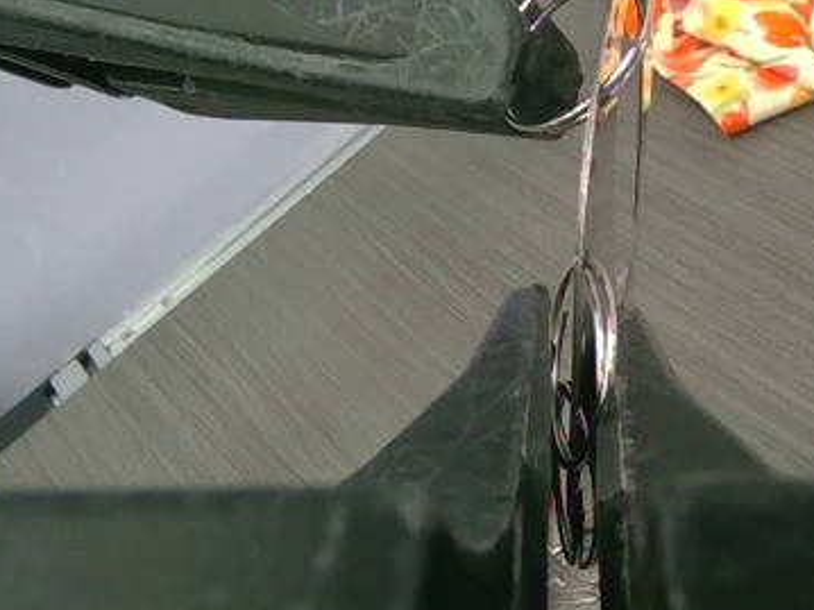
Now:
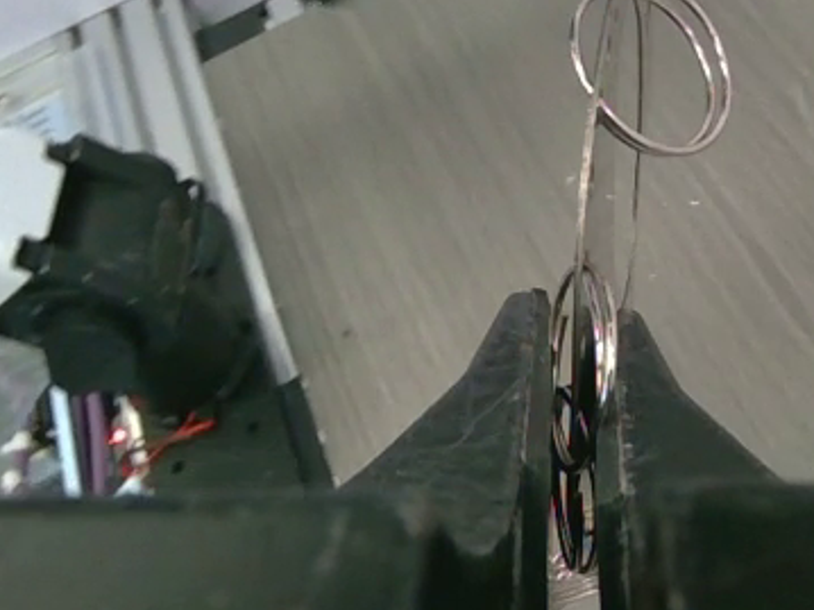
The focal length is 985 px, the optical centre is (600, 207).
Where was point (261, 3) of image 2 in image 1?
[45, 382]
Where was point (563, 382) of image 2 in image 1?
on the gripper
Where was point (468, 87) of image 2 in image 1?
[262, 405]
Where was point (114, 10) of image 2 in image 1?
out of view
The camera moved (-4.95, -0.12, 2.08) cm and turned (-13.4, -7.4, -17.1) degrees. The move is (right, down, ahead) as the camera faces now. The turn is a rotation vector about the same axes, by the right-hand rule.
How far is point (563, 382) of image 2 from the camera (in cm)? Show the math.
Match in image 1: it moves with the camera, so can't triangulate
Depth ≈ 11.0 cm
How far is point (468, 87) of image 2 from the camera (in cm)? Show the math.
Match in image 1: (262, 405)
Lens distortion: small
Without the rotation = (262, 405) rotated by (13.4, 7.4, 17.1) degrees = (392, 88)
Disparity in x = 392 - 468 = -76 px
Pixels from centre = 392 - 600 = -208 px
Depth = (focal length · move right - pixels from centre · move ahead) / disparity = (985 · (-4.95) - (-208) · 2.08) / (-76) = (-4875.75 - (-432.64)) / (-76) = -4443.11 / (-76) = 58.5 cm
